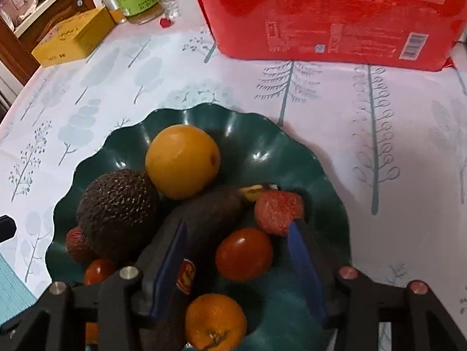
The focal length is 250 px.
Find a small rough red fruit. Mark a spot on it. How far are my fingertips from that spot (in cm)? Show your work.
Where the fingertips would meet: at (239, 228), depth ~ 12.9 cm
Small rough red fruit: at (276, 208), depth ~ 14.9 cm
Forward = object depth - fingertip depth = 14.9 - 12.9 = 2.0 cm
Right of the fingertips ~ 2.3 cm
Down from the fingertips ~ -0.6 cm
Total distance = sqrt(forward**2 + right**2 + down**2) = sqrt(2.0**2 + 2.3**2 + (-0.6)**2) = 3.1 cm
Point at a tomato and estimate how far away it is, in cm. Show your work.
Location: (244, 255)
Opposite edges: (215, 262), (272, 246)
Size in the image = sqrt((272 - 215)**2 + (262 - 246)**2) = 59 px
True size ~ 3.6 cm
Depth = focal length * true size / size in the image = 250 * 3.6 / 59 = 15.3 cm
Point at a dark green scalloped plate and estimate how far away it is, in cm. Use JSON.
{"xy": [285, 342], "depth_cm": 12.3}
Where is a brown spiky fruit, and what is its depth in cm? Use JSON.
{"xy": [116, 214], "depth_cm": 13.5}
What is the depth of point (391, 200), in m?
0.166
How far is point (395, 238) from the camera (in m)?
0.152
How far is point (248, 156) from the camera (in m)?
0.190
